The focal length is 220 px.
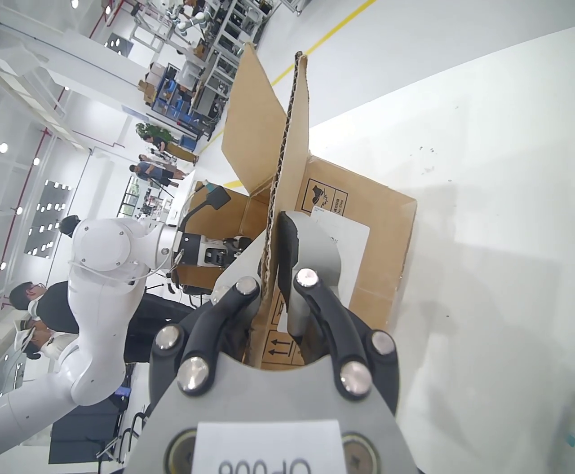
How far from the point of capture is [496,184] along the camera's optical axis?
25.2 centimetres

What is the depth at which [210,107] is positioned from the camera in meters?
5.128

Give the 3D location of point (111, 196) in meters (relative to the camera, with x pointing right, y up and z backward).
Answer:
(-4.577, 0.963, -5.892)

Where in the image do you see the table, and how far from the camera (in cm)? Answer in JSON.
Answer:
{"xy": [493, 179], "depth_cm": 25.5}

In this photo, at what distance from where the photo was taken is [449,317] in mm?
260

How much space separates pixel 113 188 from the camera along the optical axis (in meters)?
5.907

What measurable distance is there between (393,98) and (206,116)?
5756mm

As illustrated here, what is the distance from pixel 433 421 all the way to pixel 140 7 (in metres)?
7.113

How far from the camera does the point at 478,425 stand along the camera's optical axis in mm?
205

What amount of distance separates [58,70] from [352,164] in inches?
271.87

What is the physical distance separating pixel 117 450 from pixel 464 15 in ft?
22.759

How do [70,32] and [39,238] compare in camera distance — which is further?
[39,238]

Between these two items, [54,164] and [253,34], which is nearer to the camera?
[253,34]

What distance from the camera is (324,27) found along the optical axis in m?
2.098

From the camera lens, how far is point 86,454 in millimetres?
3069

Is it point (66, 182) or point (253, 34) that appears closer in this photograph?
point (253, 34)

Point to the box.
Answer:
(363,233)

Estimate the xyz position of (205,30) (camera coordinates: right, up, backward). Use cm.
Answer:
(-137.9, 396.9, -402.3)

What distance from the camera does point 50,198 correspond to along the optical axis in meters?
5.357
